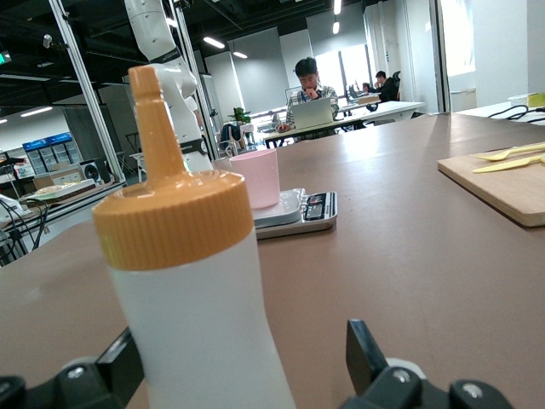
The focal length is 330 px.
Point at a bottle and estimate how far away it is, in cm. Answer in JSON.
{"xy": [176, 233], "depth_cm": 9.8}
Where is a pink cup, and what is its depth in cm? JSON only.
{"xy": [256, 165], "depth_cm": 48.8}
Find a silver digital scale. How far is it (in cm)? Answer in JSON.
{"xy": [300, 212], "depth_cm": 48.9}
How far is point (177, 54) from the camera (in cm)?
107.2
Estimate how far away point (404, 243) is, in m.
0.384
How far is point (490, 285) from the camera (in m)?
0.274
